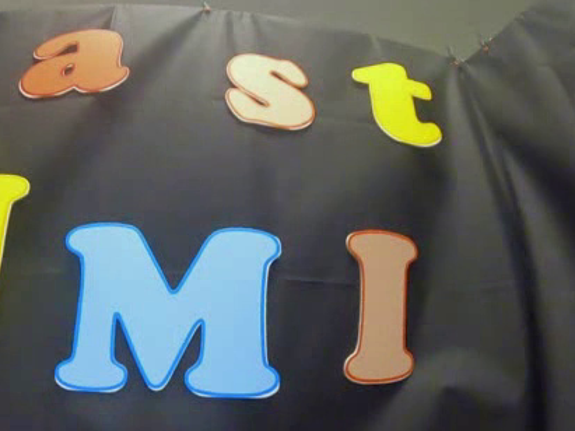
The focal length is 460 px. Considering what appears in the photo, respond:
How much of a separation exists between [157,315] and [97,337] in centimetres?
9.5

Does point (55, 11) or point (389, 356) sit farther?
point (55, 11)

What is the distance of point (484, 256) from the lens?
33.69 inches

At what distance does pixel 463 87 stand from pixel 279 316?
89.3cm

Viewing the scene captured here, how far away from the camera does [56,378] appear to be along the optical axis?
540mm

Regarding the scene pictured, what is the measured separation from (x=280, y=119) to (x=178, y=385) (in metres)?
0.579

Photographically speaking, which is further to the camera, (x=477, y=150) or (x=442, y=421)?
(x=477, y=150)

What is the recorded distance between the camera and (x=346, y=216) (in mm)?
803

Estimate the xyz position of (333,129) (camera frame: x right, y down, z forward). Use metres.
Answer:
(0.098, -0.198, 0.905)

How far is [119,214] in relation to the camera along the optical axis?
26.62 inches

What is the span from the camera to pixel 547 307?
801mm

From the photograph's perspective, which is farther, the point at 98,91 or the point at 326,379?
the point at 98,91

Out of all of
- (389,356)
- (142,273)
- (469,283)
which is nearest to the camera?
(142,273)

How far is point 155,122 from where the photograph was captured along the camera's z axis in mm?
787

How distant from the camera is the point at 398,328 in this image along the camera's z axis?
0.742 meters

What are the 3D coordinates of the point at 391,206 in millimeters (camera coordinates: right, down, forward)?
(194, -27, 850)

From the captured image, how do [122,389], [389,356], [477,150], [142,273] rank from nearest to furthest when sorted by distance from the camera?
[122,389], [142,273], [389,356], [477,150]

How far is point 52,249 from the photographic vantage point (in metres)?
0.621

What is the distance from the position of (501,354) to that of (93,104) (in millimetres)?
911

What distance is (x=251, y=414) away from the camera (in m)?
0.604

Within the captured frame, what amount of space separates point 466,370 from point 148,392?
21.71 inches

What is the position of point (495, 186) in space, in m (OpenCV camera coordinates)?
(0.466, -0.101, 0.953)

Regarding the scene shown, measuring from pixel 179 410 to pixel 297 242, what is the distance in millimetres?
351
